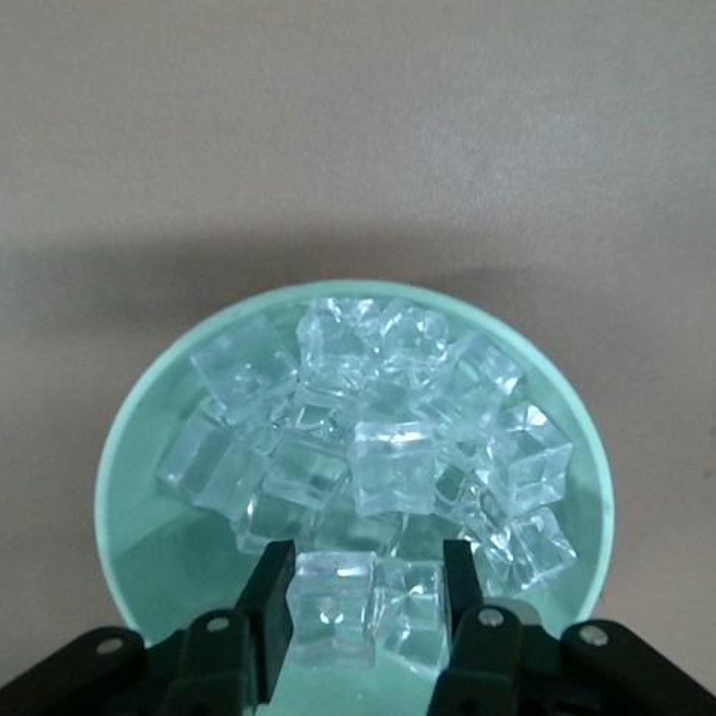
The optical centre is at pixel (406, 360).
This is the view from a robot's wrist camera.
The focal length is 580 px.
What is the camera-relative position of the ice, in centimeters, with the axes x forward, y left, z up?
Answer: (16.3, 0.4, -2.9)
